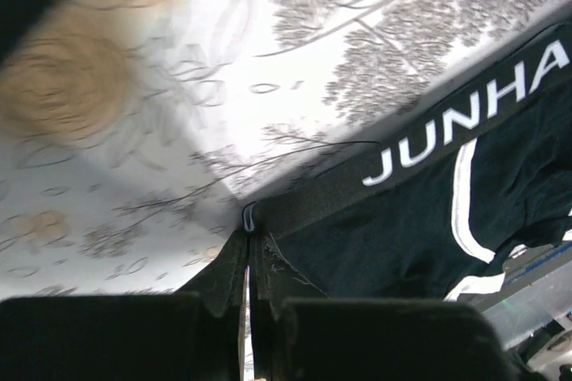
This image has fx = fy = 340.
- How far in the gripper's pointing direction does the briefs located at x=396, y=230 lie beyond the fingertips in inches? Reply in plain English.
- Estimated 0.8 inches.
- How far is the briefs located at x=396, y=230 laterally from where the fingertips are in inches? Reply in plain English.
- Something like 3.0 inches right.
